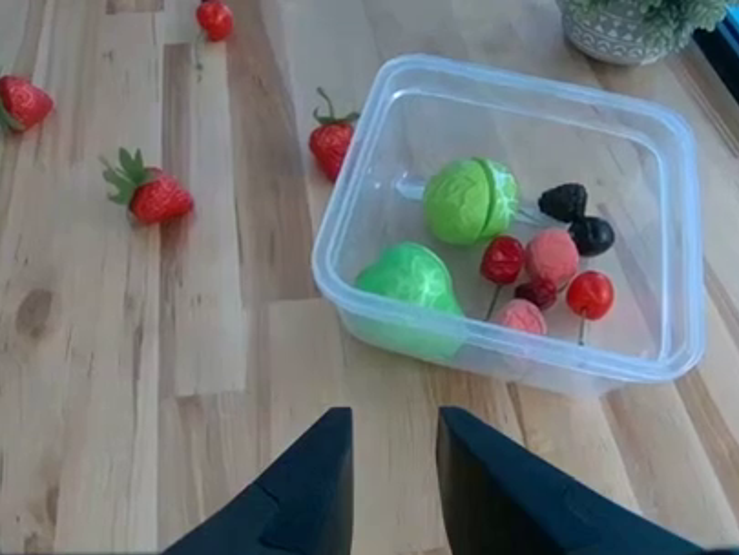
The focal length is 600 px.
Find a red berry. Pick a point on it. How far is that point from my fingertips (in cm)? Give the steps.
Where the fingertips would meet: at (400, 433), depth ≈ 10.9 cm
Red berry: at (588, 293), depth ≈ 31.0 cm
Forward = object depth - fingertip depth = 31.0 - 10.9 = 20.1 cm
Right of the fingertips ≈ 11.8 cm
Down from the fingertips ≈ -3.9 cm
Distance = sqrt(forward^2 + right^2 + down^2) = sqrt(20.1^2 + 11.8^2 + (-3.9)^2) = 23.6 cm
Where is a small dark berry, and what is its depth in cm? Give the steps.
Position in the image: (564, 199)
Edges: (539, 202), (586, 202)
Apparent size = 586 - 539 = 47 px
Real size ≈ 2.6 cm
Depth = focal length * real size / apparent size = 600 * 2.6 / 47 = 33.2 cm
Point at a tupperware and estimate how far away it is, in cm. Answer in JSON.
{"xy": [451, 110], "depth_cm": 35.8}
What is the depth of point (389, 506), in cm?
26.9
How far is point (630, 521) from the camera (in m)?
0.066
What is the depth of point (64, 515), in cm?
25.7
